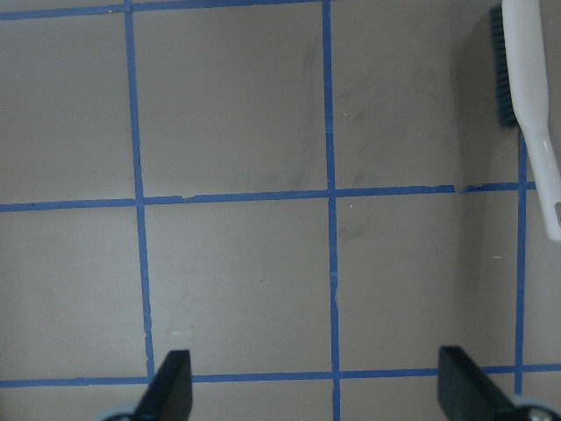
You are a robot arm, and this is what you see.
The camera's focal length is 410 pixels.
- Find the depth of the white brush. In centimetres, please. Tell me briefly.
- 44.9 centimetres or so.
